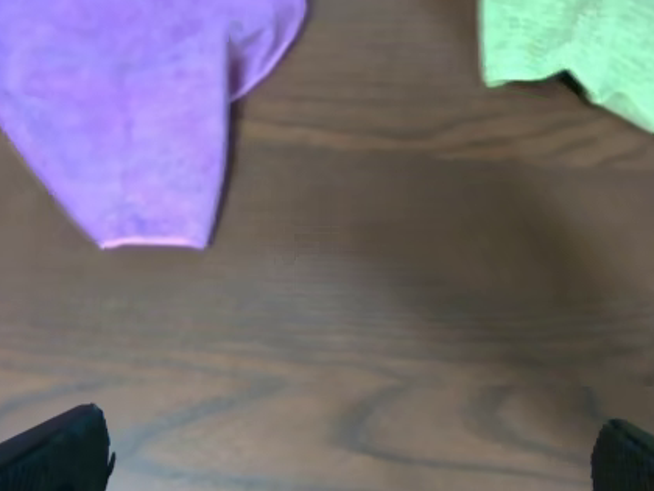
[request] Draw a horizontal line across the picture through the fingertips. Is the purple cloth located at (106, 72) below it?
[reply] No
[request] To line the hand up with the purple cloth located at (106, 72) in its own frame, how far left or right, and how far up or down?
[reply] Left by 19.0 cm, up by 4.9 cm
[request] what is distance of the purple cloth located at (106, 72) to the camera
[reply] 38.8 cm
